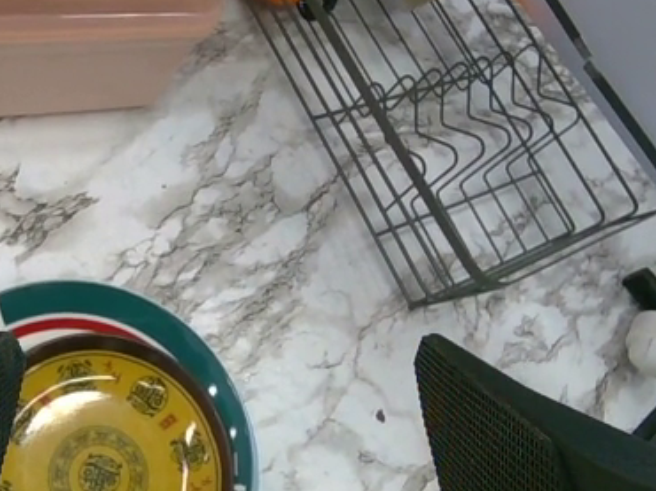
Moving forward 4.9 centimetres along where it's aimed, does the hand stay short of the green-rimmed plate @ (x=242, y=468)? Yes
